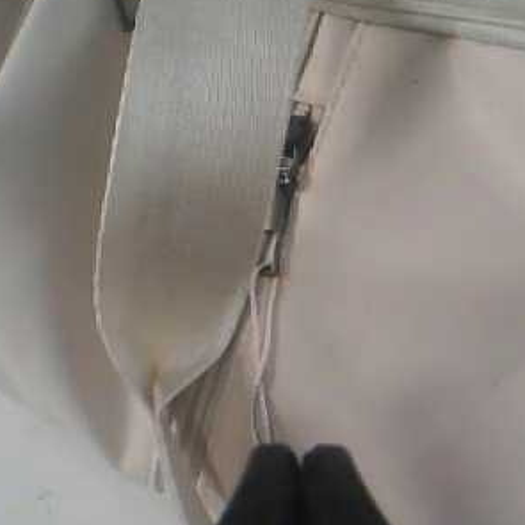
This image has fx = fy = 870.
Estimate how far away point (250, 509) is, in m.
0.096
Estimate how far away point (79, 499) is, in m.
0.250
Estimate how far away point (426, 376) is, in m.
0.193
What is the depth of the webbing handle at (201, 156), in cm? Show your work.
Actual size ≈ 3.7 cm
Opposite edges: (114, 137), (276, 173)
Size in pixels = √((276 - 114)² + (173 - 137)²) = 166 px
Depth = focal length · actual size / size in pixels = 870 · 3.7 / 166 = 19.4 cm
